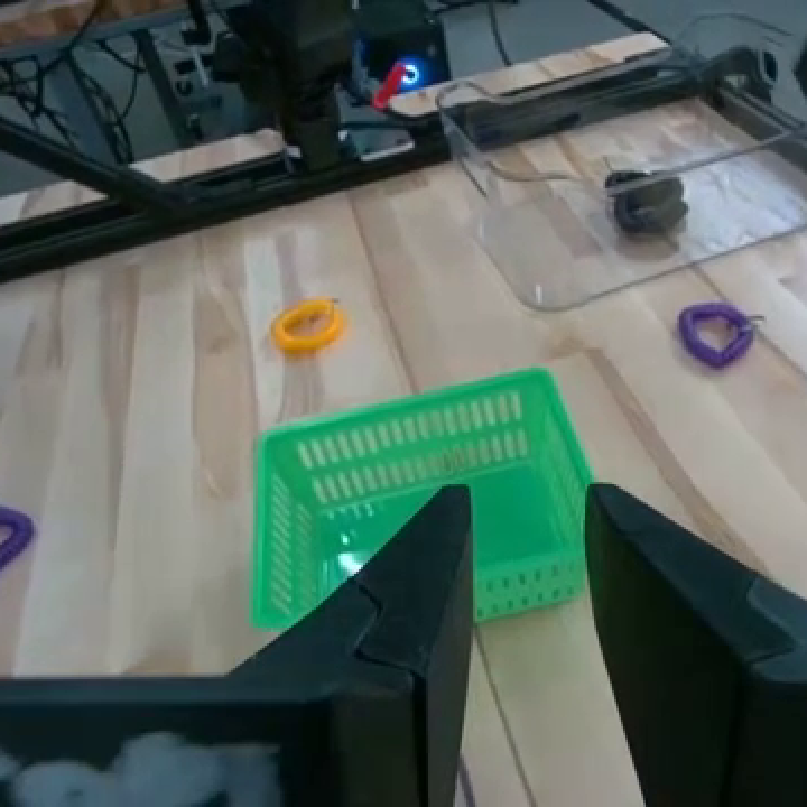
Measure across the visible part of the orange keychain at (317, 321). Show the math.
True size ≈ 5.0 cm
Edge pixels: (277, 342), (341, 310)
Size in the image = √((341 − 277)² + (342 − 310)²) = 72 px
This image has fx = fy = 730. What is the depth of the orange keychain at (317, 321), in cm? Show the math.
Depth = focal length × true size / size in the image = 730 × 5.0 / 72 = 50.7 cm
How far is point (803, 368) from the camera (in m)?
0.427
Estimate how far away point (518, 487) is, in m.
0.391
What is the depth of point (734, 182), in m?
0.472
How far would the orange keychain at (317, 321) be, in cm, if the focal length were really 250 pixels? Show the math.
Depth = focal length × true size / size in the image = 250 × 5.0 / 72 = 17.4 cm
